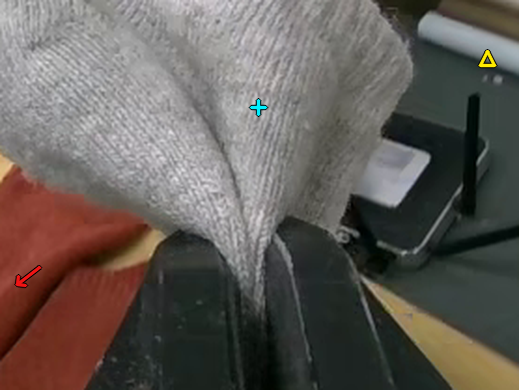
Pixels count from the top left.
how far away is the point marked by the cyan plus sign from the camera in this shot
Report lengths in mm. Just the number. 100
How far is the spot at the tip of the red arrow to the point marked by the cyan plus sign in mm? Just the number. 248
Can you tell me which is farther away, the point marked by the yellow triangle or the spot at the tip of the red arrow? point marked by the yellow triangle
